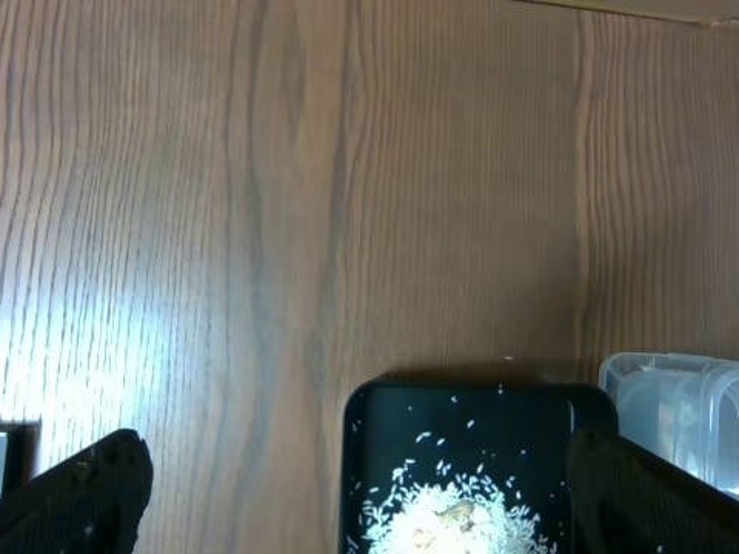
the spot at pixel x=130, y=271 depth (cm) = 35
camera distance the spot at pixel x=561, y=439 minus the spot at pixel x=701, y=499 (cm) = 31
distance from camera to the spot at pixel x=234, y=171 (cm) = 36
